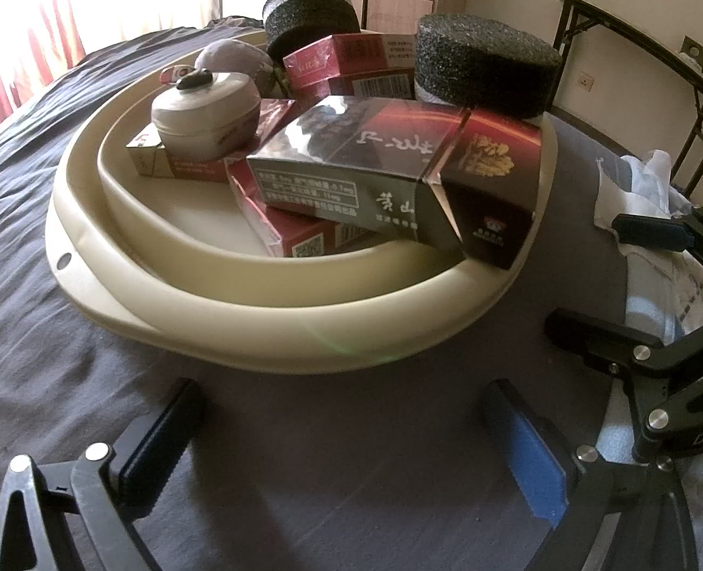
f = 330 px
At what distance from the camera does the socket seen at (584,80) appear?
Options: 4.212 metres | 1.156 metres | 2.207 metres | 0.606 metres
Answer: 1.156 metres
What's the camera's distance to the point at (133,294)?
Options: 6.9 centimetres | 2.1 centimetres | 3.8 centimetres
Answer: 6.9 centimetres
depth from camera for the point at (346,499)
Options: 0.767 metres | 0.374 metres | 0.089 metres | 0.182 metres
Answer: 0.089 metres
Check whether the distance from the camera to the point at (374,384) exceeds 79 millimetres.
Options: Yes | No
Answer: Yes
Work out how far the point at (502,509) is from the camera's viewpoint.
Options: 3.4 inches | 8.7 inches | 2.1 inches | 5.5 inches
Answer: 3.4 inches
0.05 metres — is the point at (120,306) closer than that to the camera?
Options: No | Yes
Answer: No
